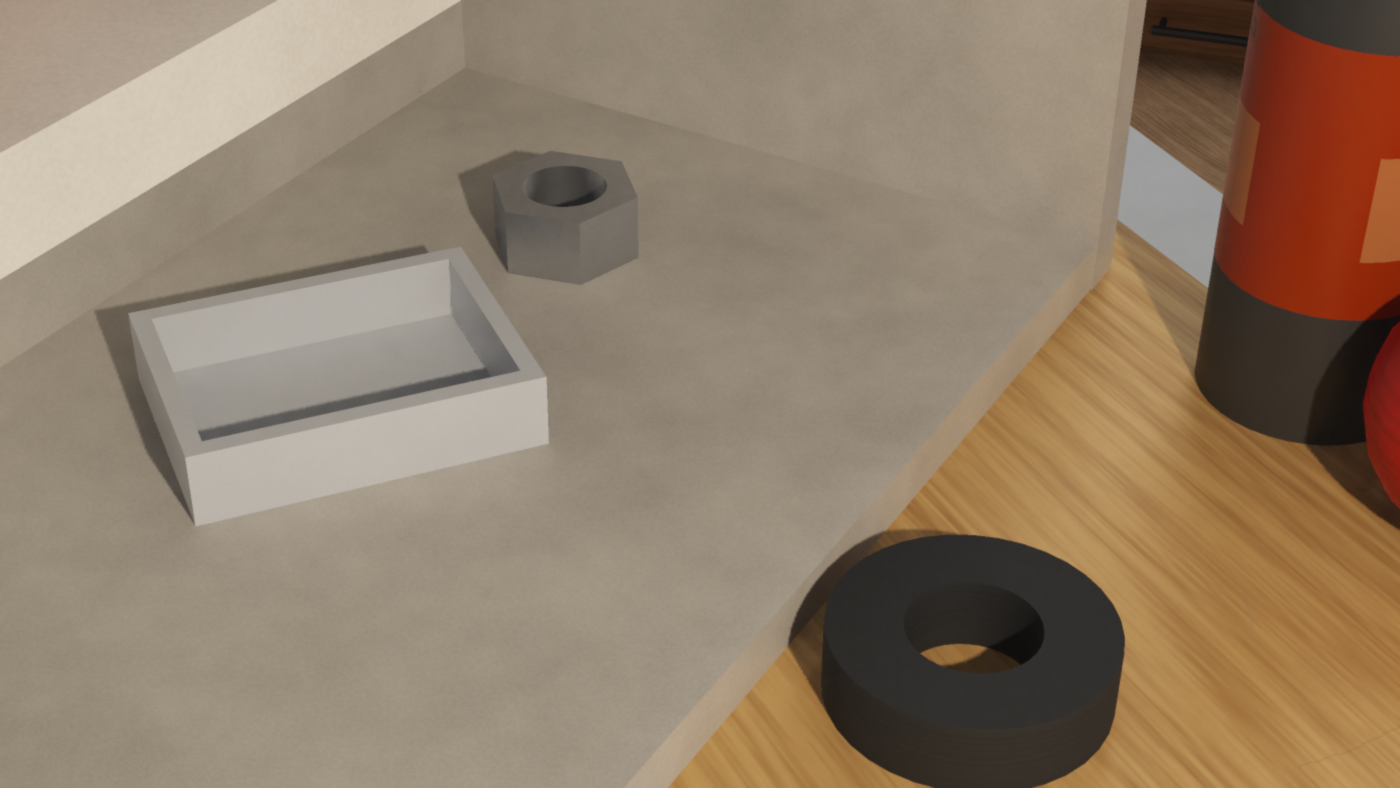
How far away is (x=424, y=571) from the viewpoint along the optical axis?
52.2cm

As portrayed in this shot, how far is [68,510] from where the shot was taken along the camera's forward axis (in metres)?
0.540

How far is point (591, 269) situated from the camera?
0.630 m

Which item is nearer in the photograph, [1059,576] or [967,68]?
[1059,576]

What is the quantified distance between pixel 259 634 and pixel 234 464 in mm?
48

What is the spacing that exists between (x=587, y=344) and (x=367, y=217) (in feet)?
0.320

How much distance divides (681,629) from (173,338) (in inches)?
6.63

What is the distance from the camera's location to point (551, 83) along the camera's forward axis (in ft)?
2.392

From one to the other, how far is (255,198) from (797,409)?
0.634ft

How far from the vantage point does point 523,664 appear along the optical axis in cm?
49.5

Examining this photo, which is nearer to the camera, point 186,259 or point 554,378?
point 554,378

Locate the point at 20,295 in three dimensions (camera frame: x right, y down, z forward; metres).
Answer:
(-0.182, -0.026, 0.591)

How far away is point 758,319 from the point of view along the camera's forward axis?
2.019 feet

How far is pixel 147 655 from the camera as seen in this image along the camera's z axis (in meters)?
0.496

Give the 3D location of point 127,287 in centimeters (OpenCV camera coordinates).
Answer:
(-16.3, -3.0, 62.6)

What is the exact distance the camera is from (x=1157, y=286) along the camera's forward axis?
661mm

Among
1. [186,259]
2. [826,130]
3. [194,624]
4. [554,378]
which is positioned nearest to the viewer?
[194,624]
